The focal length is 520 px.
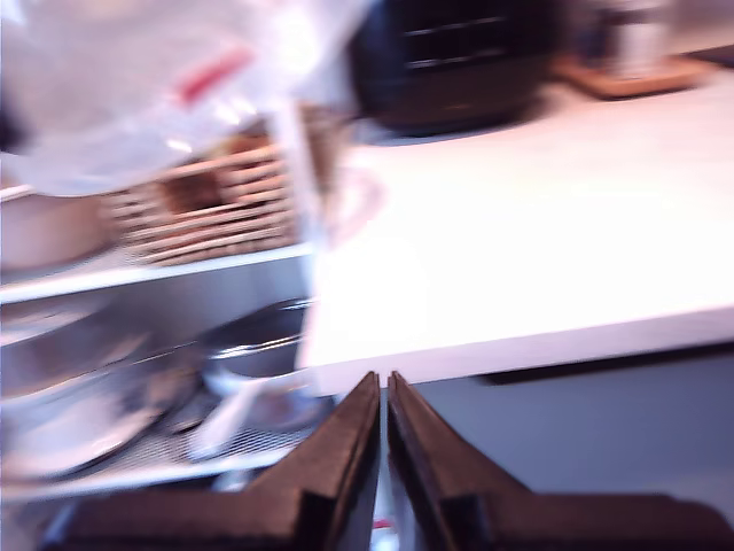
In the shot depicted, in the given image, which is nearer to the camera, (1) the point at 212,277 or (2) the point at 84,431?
(2) the point at 84,431

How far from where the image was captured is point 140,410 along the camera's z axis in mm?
849

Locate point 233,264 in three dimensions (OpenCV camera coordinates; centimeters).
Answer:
(-16.5, -1.3, 61.2)

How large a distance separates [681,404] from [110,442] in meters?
0.799

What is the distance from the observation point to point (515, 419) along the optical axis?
0.259 metres

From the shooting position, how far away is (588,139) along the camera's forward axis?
1.517 ft

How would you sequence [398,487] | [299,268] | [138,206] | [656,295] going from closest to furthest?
1. [398,487]
2. [656,295]
3. [138,206]
4. [299,268]

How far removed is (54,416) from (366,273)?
0.676m

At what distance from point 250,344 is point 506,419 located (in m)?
0.536

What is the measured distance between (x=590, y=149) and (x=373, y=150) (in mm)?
215

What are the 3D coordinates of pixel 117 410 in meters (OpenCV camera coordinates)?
(-0.399, 0.211, 0.818)

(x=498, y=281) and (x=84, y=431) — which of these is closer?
(x=498, y=281)

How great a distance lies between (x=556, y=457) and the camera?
273 mm

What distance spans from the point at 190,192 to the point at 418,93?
269 mm

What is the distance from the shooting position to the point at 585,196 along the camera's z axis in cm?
35.1

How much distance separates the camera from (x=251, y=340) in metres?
0.769

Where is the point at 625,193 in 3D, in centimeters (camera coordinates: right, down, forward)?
(16.5, -5.4, 34.4)

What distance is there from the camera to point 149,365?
87.3 centimetres

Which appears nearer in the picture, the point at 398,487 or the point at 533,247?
the point at 398,487

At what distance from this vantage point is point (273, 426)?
0.764 m

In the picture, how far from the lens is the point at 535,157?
44.2 cm

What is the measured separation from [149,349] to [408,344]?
0.775m

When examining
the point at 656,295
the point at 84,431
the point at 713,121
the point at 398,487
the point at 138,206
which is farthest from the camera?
the point at 84,431
